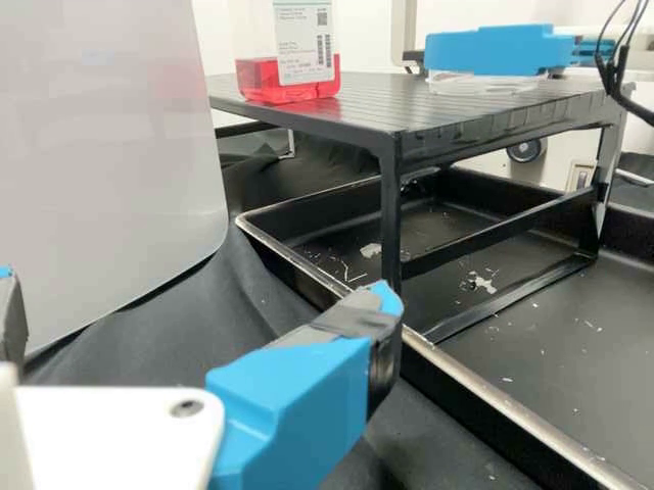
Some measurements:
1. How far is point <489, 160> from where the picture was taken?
61.9 cm
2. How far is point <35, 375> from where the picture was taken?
32.2 cm
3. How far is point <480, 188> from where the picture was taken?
53.2 cm
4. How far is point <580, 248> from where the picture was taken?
43.7 cm
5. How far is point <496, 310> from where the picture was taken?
35.4 cm
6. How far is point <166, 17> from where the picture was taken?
36.5 cm
